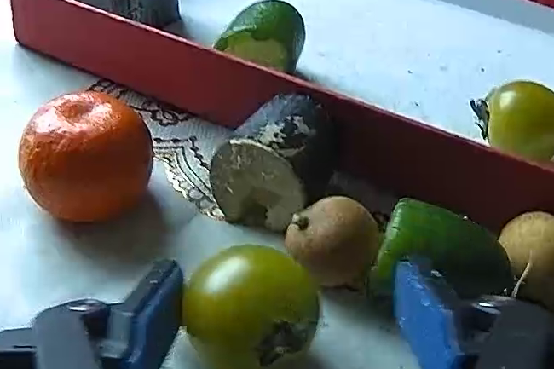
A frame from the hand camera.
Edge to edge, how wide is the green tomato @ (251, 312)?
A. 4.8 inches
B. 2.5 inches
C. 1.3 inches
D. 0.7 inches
C.
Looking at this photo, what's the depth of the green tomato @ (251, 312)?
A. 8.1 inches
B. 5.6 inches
B.
